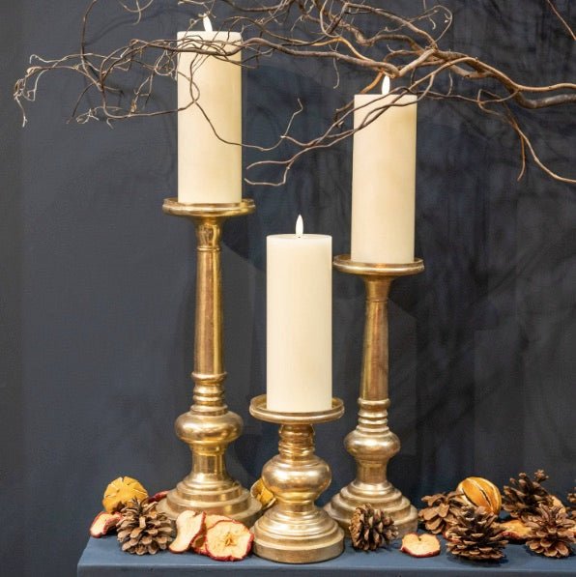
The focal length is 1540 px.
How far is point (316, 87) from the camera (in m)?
1.965
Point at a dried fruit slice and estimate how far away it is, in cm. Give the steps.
Pixel: (228, 540)
Edges: (206, 542), (253, 538)
Span in the image = √((253 − 206)² + (542 − 538)²) = 47 px
True span ≈ 5.6 cm
Depth = focal length × true span ÷ span in the image = 1540 × 5.6 ÷ 47 = 183.5 cm
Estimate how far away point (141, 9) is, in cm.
195.4
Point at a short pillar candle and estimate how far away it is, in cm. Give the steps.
Pixel: (300, 323)
Edges: (298, 412), (300, 220)
Span in the image = √((300 − 298)² + (412 − 220)²) = 192 px
True span ≈ 21.9 cm
Depth = focal length × true span ÷ span in the image = 1540 × 21.9 ÷ 192 = 175.7 cm
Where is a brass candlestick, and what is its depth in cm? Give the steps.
Pixel: (210, 381)
Edges: (207, 204), (210, 511)
Span in the image = √((210 − 207)² + (511 − 204)²) = 307 px
True span ≈ 37.8 cm
Depth = focal length × true span ÷ span in the image = 1540 × 37.8 ÷ 307 = 189.6 cm
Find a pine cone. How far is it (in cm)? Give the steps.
Pixel: (475, 535)
Edges: (452, 525), (503, 552)
Span in the image = √((503 − 452)² + (552 − 525)²) = 58 px
True span ≈ 6.6 cm
Depth = focal length × true span ÷ span in the image = 1540 × 6.6 ÷ 58 = 175.2 cm
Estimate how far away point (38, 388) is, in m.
2.008
